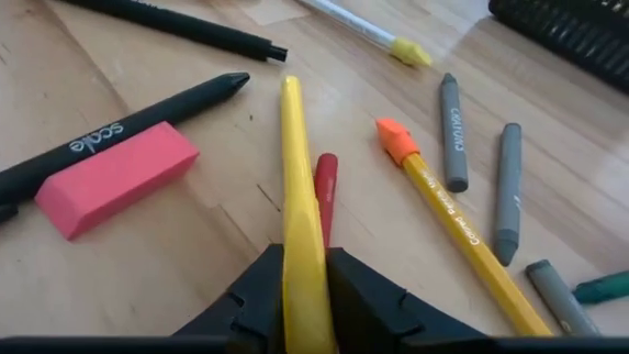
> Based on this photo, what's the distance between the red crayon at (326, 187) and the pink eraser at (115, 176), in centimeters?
6.7 centimeters or so.
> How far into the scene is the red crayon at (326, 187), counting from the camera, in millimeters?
Depth: 122 millimeters.
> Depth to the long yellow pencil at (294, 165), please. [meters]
I'd say 0.116 meters.
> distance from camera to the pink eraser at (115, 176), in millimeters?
Looks like 105 millimeters.
